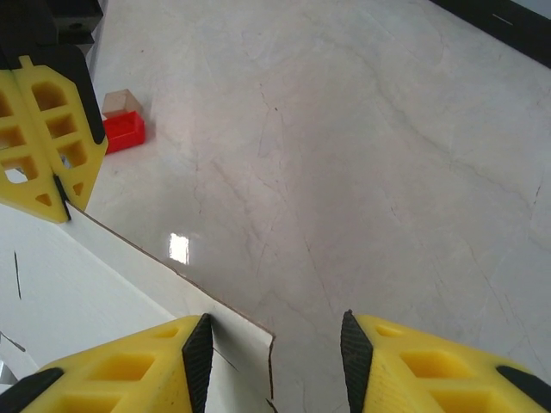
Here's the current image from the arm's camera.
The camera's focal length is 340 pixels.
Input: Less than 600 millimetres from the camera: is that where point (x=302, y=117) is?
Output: yes
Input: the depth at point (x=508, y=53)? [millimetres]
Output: roughly 334 millimetres
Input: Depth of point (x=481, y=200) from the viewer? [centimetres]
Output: roughly 28.1 centimetres
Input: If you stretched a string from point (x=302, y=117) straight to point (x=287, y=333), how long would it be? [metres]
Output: roughly 0.214 metres
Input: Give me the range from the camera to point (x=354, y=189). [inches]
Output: roughly 12.2 inches
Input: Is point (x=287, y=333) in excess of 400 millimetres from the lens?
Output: no
